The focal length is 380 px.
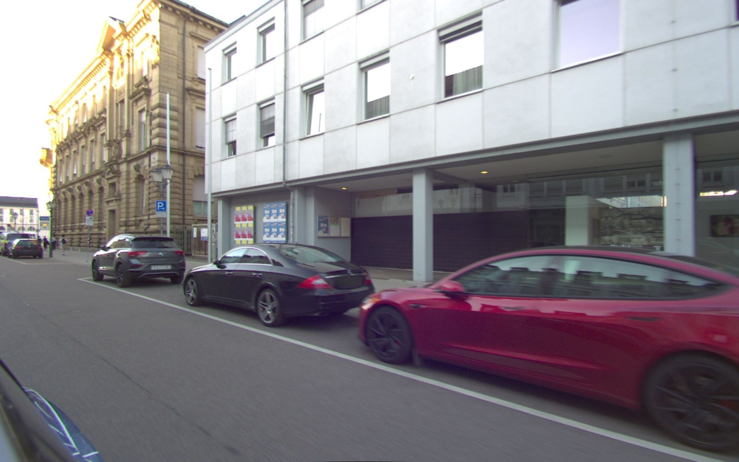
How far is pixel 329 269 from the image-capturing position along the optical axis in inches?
252

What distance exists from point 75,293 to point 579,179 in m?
15.6

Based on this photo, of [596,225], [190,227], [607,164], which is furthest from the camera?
[190,227]

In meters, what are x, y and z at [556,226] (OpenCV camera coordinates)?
(6.99, -0.11, 13.90)

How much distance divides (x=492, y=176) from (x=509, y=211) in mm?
1297

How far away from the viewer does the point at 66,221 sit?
45.2 m

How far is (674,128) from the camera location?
303 inches

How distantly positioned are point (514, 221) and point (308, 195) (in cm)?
827

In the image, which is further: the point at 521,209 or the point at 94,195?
the point at 94,195

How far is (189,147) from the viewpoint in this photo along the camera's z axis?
27.8m

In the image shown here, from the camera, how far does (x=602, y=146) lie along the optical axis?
360 inches

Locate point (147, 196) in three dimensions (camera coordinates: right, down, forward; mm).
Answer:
(-15385, -2279, 27346)

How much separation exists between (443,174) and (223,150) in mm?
12360

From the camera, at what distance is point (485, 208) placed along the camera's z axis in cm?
1498

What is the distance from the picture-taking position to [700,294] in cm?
282

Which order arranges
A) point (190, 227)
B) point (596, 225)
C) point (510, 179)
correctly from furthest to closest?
point (190, 227) > point (510, 179) > point (596, 225)

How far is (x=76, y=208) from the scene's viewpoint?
135ft

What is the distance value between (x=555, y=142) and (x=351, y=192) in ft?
32.3

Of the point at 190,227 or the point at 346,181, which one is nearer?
the point at 346,181

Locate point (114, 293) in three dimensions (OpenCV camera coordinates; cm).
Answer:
(-668, 166, 1031)

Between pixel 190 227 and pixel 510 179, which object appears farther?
pixel 190 227

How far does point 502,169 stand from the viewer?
11950mm

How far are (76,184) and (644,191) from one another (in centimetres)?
4981
